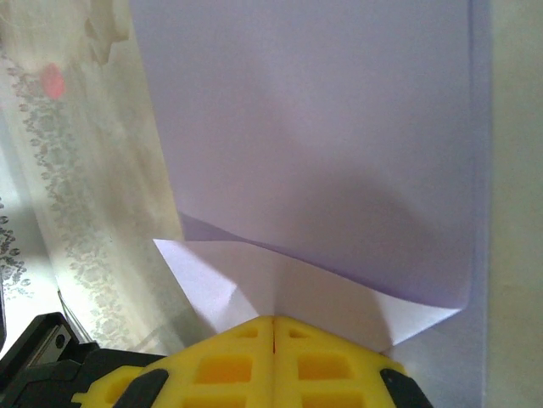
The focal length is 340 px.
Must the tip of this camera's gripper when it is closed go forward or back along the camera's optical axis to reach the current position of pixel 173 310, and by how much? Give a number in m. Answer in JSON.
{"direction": "forward", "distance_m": 0.066}

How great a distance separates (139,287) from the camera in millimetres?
193

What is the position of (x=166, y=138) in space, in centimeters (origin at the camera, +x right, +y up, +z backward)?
(-3.6, 2.3, -11.4)

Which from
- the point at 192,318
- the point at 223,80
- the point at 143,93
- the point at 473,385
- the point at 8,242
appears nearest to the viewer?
the point at 473,385

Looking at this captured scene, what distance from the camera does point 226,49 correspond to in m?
0.078

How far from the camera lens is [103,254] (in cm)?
24.4

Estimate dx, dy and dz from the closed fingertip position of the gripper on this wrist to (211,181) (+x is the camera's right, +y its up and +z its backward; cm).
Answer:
(-1.8, 4.3, -0.5)

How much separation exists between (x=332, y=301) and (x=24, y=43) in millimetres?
301

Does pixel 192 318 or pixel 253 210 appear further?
pixel 192 318

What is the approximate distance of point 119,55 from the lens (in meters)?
0.125

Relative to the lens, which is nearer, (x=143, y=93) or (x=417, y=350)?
(x=417, y=350)

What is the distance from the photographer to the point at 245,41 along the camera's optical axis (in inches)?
2.87

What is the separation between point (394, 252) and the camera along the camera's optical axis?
0.195ft

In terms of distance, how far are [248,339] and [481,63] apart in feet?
0.221

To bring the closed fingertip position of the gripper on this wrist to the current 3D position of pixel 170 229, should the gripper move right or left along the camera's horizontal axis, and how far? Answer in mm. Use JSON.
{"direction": "left", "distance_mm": 41}

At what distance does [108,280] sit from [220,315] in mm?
178

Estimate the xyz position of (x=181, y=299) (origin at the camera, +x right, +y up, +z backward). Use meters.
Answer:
(-0.040, -0.040, -0.147)

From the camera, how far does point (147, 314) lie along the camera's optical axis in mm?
197

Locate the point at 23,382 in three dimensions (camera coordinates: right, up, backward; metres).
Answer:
(-0.086, -0.061, -0.115)

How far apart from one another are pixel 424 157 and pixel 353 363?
4.2 cm

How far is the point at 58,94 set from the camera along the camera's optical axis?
21.0 cm

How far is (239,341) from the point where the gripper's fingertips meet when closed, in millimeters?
20

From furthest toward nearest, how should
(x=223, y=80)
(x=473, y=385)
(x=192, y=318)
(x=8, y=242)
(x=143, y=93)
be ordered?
(x=8, y=242) → (x=192, y=318) → (x=143, y=93) → (x=223, y=80) → (x=473, y=385)

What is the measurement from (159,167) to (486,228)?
0.356ft

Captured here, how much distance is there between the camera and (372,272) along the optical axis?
0.064m

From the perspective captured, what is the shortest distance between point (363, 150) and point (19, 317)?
732mm

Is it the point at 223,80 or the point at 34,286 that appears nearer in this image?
the point at 223,80
